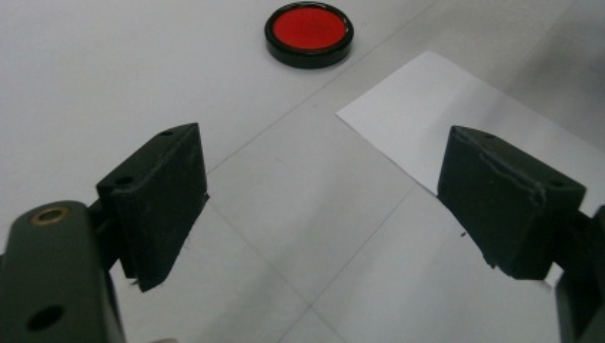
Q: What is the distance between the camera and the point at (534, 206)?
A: The depth is 6.4 centimetres.
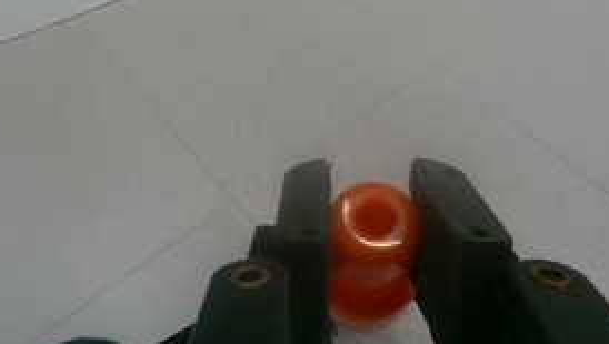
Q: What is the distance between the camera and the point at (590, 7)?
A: The depth is 19.7 centimetres.
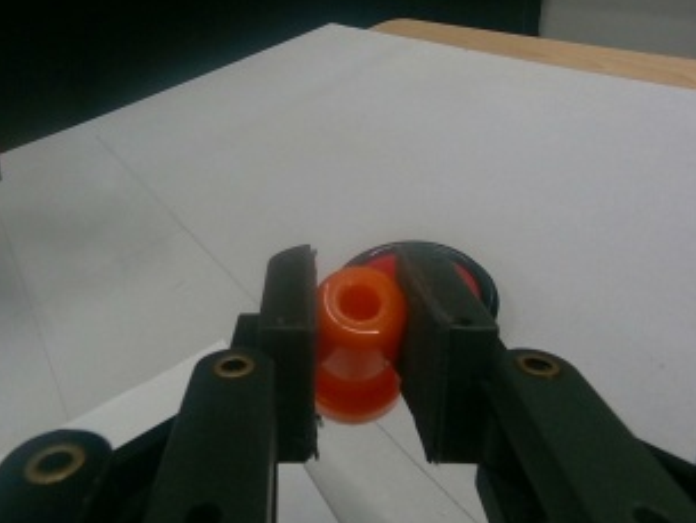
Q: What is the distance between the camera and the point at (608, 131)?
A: The depth is 29.9 centimetres.
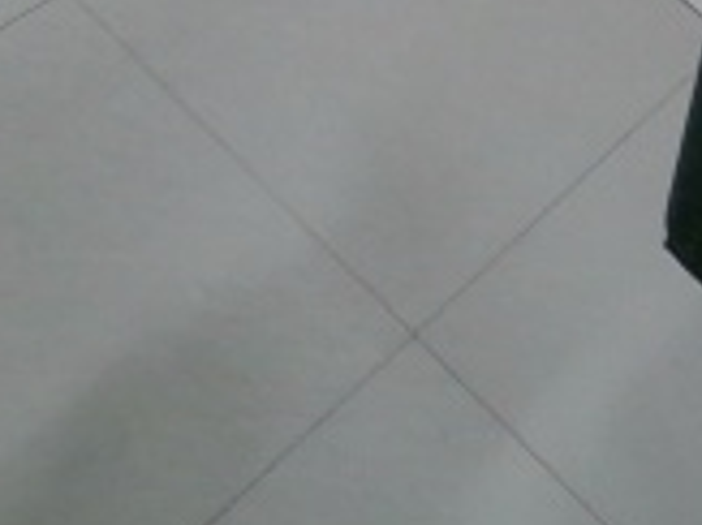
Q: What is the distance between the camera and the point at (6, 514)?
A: The depth is 12.7 centimetres.
